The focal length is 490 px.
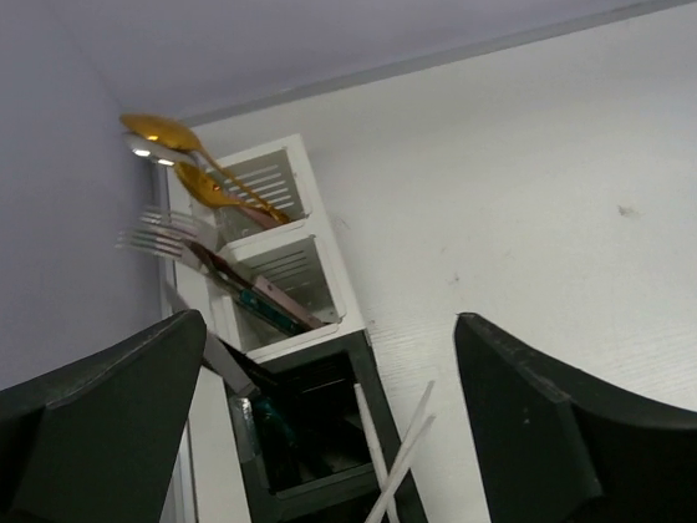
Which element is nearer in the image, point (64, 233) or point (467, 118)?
point (64, 233)

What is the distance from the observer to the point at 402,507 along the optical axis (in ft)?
0.97

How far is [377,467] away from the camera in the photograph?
0.30m

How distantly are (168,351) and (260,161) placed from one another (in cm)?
32.3

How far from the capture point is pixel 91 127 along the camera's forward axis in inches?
19.87

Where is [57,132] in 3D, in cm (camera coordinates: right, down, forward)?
(-26.2, -11.6, 43.4)

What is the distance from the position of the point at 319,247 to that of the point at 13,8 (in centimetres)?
33.8

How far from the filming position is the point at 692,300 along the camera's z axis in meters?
0.46

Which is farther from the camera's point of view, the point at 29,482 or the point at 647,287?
the point at 647,287

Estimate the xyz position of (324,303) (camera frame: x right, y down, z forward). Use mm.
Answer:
(-24, 40, 472)

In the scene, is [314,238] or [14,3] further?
[14,3]

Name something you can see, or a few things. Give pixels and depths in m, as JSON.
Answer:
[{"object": "fork", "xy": [171, 235], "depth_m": 0.345}, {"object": "white slatted bins", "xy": [279, 181], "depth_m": 0.455}, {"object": "black bin", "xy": [372, 377], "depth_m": 0.331}]

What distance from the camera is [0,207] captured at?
0.33 m

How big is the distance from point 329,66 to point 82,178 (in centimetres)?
32.9

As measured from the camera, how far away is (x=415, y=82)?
1.994 feet

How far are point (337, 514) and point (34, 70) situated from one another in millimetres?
460

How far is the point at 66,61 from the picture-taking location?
19.11 inches

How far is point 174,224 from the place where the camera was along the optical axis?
0.35 meters
